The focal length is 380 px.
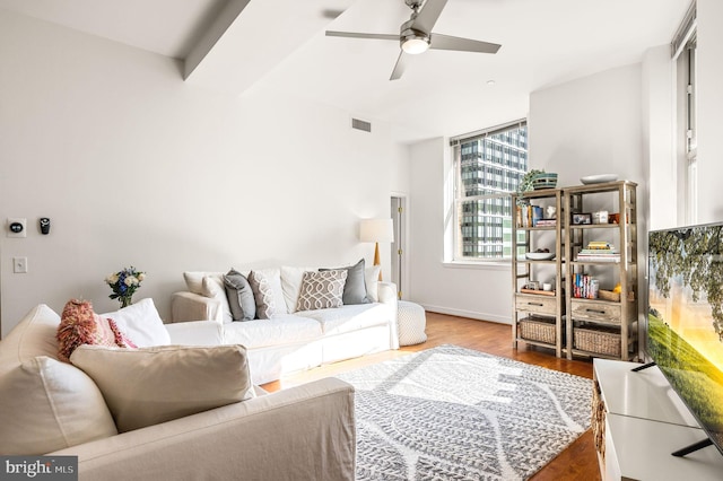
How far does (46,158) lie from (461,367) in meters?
3.86

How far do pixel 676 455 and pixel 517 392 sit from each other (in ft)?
5.17

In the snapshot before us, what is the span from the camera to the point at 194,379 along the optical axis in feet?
3.48

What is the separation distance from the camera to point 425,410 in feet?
8.31

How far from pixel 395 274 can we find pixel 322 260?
1974 millimetres

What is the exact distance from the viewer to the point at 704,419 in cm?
126

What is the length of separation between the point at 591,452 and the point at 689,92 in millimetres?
2971

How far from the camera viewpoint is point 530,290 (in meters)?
4.00

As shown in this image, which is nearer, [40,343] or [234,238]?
[40,343]

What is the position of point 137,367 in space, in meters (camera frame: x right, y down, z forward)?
(-0.63, 0.36, 1.06)

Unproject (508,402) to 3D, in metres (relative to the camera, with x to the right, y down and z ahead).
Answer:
(1.03, 1.13, 2.64)

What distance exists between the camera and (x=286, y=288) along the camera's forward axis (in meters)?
3.98

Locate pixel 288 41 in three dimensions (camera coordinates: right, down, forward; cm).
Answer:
(-55, -150, 285)

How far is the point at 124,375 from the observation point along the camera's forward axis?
1.06 meters

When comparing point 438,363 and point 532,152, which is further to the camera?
point 532,152

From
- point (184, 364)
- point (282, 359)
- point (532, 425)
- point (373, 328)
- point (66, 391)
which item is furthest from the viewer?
point (373, 328)

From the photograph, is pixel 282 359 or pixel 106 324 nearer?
pixel 106 324

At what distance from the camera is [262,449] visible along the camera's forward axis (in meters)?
1.07

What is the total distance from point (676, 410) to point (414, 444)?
1233mm

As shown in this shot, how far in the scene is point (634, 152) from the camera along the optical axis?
367 cm

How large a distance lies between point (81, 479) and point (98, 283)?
9.71 ft

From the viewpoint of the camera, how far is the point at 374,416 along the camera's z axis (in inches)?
96.5

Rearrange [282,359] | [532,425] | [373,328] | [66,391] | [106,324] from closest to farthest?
[66,391], [106,324], [532,425], [282,359], [373,328]
